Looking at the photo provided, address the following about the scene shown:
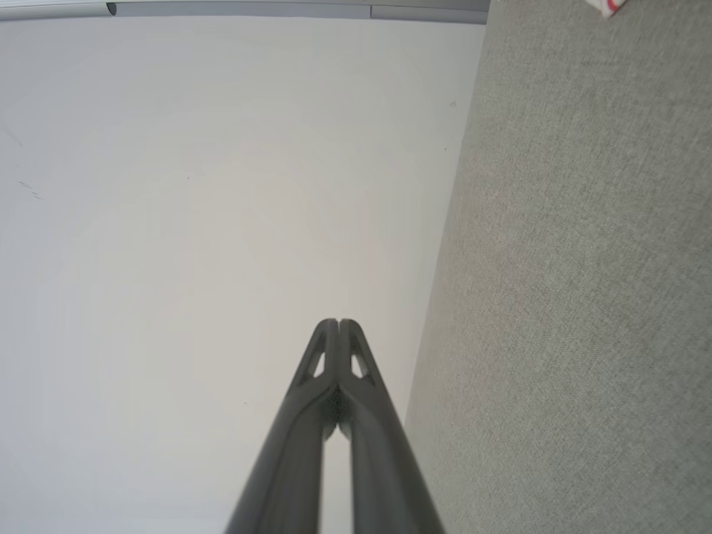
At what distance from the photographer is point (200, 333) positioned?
24.44 inches

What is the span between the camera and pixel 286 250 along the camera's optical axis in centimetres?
57.5

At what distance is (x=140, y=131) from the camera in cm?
47.3

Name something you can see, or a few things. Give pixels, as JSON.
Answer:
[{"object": "garment", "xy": [606, 5]}]

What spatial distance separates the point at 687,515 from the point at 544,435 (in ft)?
0.263

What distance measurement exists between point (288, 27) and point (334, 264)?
0.336m

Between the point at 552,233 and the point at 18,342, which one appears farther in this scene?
the point at 18,342

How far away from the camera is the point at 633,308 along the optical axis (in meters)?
0.155

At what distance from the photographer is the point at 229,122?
48.6 cm

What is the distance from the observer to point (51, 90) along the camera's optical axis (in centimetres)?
43.6

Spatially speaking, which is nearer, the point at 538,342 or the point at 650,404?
the point at 650,404

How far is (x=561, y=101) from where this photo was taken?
0.659 ft

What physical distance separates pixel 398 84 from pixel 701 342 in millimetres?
466

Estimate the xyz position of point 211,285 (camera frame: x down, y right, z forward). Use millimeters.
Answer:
(32, -237, 587)

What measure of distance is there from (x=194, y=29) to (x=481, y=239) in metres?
0.429

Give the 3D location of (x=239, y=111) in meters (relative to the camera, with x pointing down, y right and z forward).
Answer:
(-0.210, -0.157, 0.482)

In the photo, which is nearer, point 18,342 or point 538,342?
point 538,342

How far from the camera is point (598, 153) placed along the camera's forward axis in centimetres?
17.4
